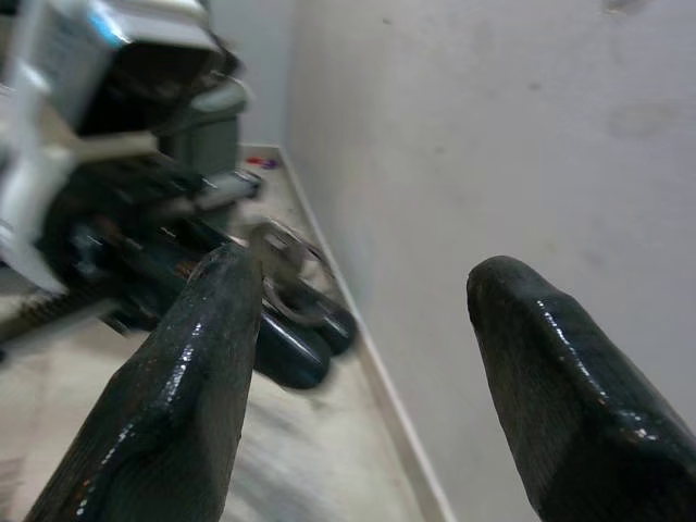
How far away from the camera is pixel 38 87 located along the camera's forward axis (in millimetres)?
130

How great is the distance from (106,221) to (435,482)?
0.94m

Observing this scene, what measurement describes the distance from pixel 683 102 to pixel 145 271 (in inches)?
20.87

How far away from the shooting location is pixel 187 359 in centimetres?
6.3

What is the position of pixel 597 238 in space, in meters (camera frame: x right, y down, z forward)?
(0.309, -0.019, 0.537)

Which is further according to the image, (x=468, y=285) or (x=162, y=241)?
(x=162, y=241)

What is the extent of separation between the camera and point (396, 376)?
3.434 ft

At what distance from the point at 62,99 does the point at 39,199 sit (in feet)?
0.11

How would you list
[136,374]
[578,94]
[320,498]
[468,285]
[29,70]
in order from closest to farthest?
[136,374]
[468,285]
[29,70]
[578,94]
[320,498]

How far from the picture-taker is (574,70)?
0.56 meters

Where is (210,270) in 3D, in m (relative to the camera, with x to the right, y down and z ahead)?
(-0.027, 0.003, 0.086)

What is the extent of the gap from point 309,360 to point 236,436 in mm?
47

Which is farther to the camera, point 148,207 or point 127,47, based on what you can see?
point 148,207

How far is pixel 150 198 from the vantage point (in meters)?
0.15

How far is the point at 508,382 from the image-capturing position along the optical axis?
0.08m

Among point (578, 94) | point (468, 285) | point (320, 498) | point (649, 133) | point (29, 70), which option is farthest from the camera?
point (320, 498)

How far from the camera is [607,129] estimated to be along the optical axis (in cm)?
52.1

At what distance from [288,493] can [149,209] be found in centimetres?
94.3

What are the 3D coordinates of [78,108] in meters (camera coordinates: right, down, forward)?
(-0.080, -0.044, 0.131)

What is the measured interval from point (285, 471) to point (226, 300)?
1004 millimetres

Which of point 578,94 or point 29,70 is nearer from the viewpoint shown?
point 29,70

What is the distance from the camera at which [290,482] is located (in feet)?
3.10

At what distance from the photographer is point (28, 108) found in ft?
0.43
